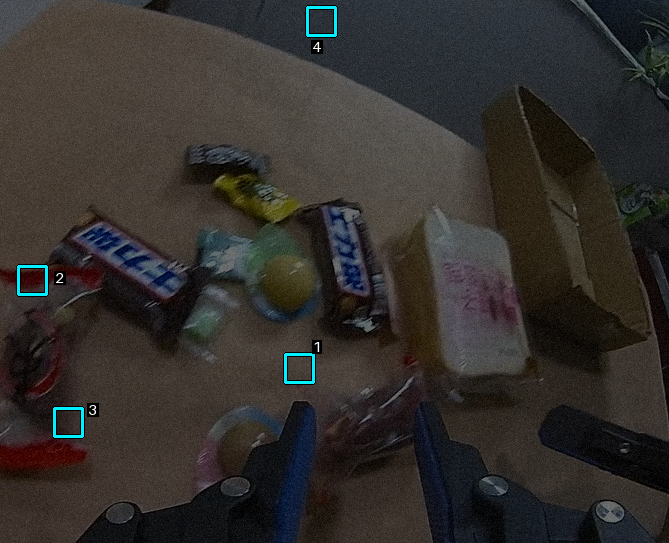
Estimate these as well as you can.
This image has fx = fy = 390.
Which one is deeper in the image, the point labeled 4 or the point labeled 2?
point labeled 4
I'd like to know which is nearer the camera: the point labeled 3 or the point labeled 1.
point labeled 3
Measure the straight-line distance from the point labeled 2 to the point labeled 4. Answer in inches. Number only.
26.3
